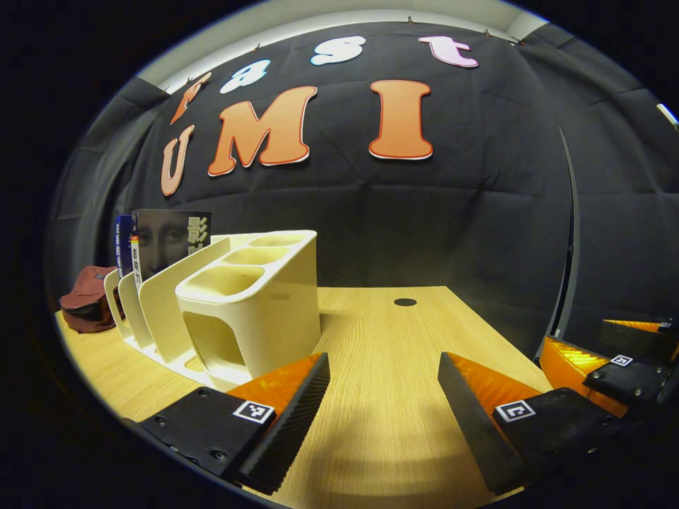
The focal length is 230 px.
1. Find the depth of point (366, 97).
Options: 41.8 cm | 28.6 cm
41.8 cm
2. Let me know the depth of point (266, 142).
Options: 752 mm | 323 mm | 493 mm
493 mm
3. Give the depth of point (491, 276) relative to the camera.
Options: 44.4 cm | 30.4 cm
44.4 cm
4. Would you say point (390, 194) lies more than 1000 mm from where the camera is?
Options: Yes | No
No
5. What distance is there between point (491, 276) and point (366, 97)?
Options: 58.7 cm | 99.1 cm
58.7 cm
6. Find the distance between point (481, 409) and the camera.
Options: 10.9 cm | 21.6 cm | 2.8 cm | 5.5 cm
5.5 cm
